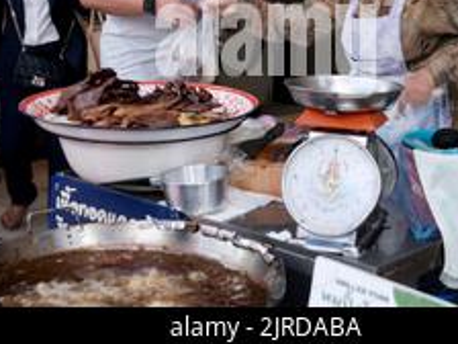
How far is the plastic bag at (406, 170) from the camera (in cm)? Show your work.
Edges: (436, 90), (418, 240)
Real size ≈ 28.7 cm
Apparent size = √((436 - 418)² + (240 - 90)²) = 151 px
Focal length ≈ 840 px
Depth = focal length · real size / apparent size = 840 · 28.7 / 151 = 159.7 cm
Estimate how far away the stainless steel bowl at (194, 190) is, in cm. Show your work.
Edges: (161, 184), (226, 184)
Real size ≈ 13.0 cm
Apparent size = 226 - 161 = 65 px
Depth = focal length · real size / apparent size = 840 · 13.0 / 65 = 168.0 cm
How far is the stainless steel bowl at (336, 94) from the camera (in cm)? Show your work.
Edges: (287, 89), (401, 89)
Real size ≈ 21.5 cm
Apparent size = 401 - 287 = 114 px
Depth = focal length · real size / apparent size = 840 · 21.5 / 114 = 158.4 cm
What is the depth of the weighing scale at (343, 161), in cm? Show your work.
Edges: (343, 75), (333, 253)
Real size ≈ 32.1 cm
Apparent size = √((343 - 333)² + (253 - 75)²) = 178 px
Depth = focal length · real size / apparent size = 840 · 32.1 / 178 = 151.5 cm
